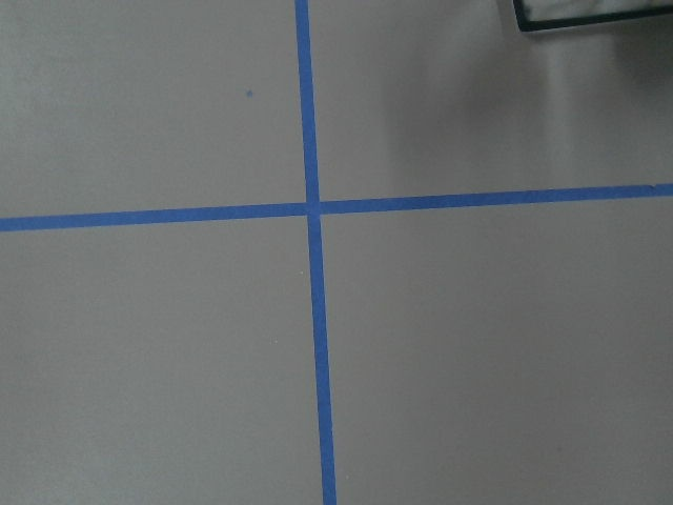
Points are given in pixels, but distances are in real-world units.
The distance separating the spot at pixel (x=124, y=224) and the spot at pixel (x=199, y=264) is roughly 65 mm.
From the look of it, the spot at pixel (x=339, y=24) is 385 mm from the camera.
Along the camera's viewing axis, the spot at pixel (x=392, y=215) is 380 mm out.
